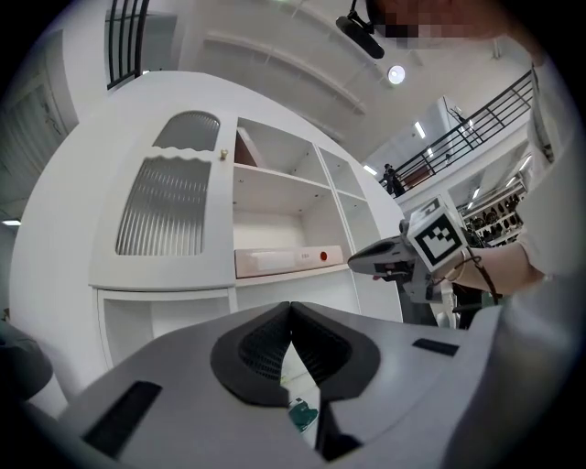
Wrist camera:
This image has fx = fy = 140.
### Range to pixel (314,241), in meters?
roughly 0.607 meters

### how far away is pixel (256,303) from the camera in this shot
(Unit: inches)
roughly 17.5 inches

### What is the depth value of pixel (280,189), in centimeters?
roughly 46.6 centimeters

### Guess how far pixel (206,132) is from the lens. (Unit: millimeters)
roughly 318 millimeters

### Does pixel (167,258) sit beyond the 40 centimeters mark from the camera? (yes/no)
no

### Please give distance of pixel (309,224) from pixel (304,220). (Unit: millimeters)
roughly 44 millimeters

